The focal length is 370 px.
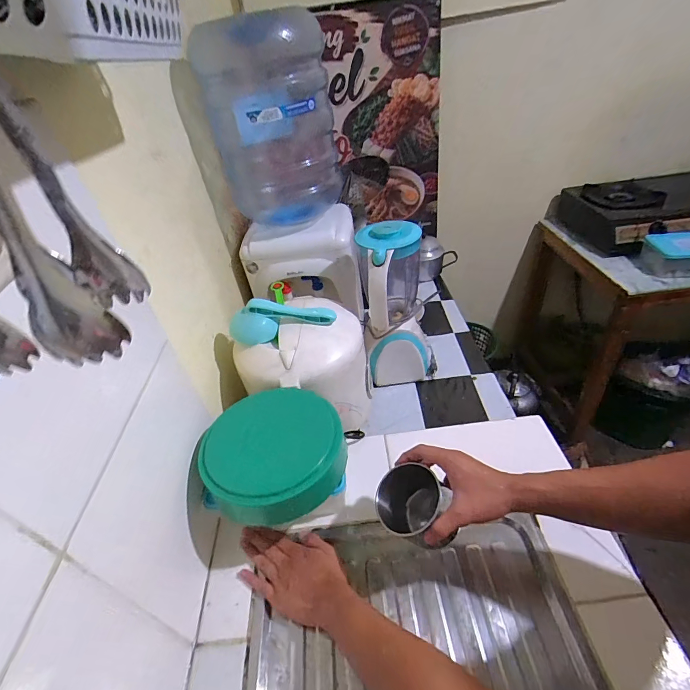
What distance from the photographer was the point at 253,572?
0.556 meters

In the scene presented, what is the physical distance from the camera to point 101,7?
273 mm

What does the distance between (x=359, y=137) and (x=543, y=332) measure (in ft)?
3.606

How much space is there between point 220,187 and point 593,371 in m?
1.569

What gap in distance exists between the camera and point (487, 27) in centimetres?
115.1

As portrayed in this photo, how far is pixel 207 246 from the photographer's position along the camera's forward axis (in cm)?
78.1

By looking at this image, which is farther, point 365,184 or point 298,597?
point 365,184

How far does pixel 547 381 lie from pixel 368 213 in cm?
106.4

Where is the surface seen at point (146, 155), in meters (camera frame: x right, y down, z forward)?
(-0.315, -0.300, 0.592)

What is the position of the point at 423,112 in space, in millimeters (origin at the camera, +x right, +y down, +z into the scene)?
(236, -695, 1117)

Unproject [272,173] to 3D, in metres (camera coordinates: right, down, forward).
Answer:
(-0.177, -0.418, 0.911)

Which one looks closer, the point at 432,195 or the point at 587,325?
the point at 432,195

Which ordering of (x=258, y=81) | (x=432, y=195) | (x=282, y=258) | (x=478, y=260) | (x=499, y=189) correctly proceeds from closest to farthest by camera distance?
(x=258, y=81)
(x=282, y=258)
(x=432, y=195)
(x=499, y=189)
(x=478, y=260)

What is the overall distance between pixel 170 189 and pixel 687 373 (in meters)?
1.827

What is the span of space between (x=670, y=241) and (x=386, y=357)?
3.260 ft

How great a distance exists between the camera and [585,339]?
154.2 cm

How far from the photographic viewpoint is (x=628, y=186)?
1.372 m

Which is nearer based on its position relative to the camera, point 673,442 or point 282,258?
point 282,258

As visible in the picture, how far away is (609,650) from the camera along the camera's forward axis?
17.76 inches

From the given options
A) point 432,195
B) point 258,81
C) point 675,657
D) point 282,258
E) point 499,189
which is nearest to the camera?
point 675,657

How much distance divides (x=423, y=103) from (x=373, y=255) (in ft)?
2.307

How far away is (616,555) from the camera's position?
1.707 ft

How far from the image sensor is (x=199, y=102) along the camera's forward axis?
79.9cm
